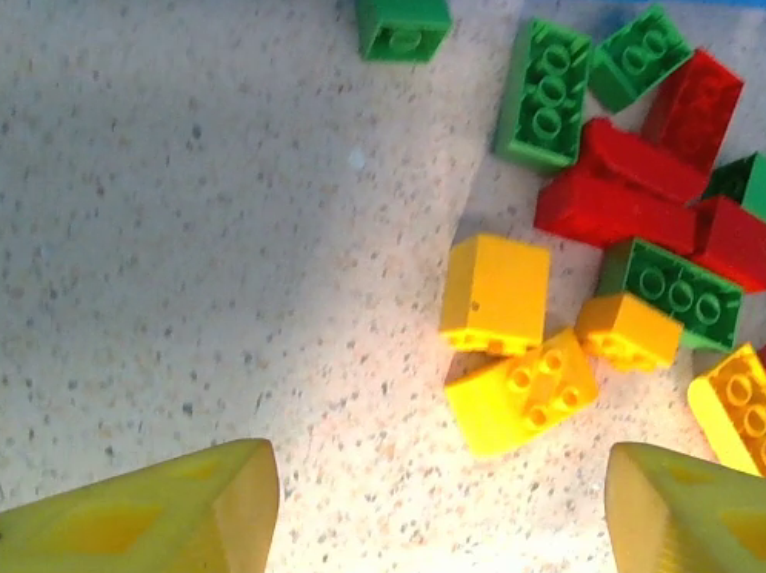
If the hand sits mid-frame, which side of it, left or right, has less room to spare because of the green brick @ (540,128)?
right
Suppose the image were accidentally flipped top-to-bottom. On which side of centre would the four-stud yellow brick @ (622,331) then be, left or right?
right
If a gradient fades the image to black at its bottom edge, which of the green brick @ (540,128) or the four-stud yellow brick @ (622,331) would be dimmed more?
the four-stud yellow brick
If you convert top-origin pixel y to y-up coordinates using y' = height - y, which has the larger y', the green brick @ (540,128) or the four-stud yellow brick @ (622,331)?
the green brick
